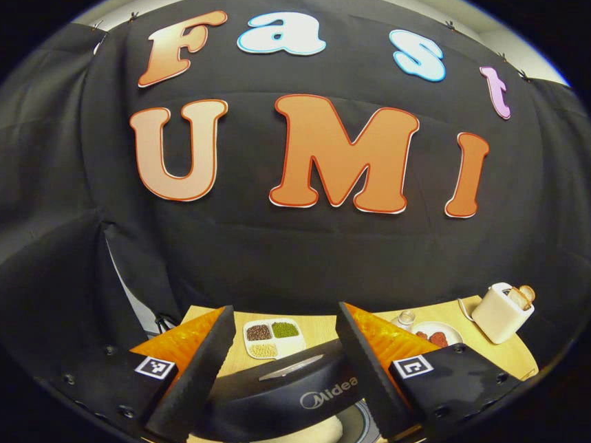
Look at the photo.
[INFO] foreground pick, the point at (201, 369) vs the point at (151, 91): The point at (201, 369).
[INFO] viewer distance to the point at (317, 287): 25.5 inches.
[INFO] the point at (302, 159) depth estimate: 19.3 inches.
[INFO] depth to the point at (196, 69): 15.5 inches.
[INFO] the point at (328, 58) distance from the point at (302, 159): 12.4 inches.
[INFO] est. distance the point at (317, 287) to the point at (201, 369): 23.8 inches.
[INFO] camera-to-point at (252, 243) distance: 23.3 inches.
[INFO] the point at (328, 58) depth (from camera): 15.5 inches.
